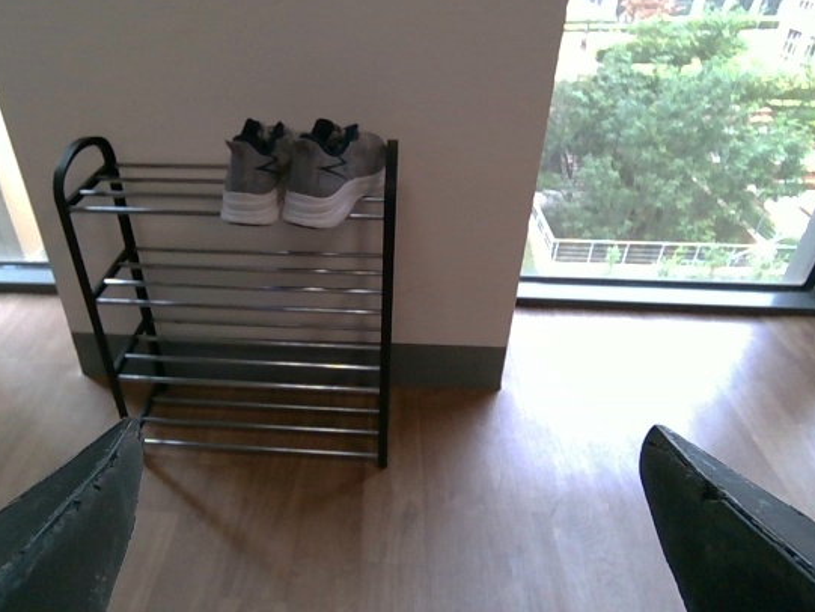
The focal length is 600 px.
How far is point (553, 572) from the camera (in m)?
0.901
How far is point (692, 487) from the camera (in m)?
0.086
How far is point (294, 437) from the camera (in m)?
1.128
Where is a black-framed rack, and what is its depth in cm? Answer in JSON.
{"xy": [291, 373], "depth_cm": 121.6}
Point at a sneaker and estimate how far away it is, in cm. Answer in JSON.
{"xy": [338, 162], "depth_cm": 76.8}
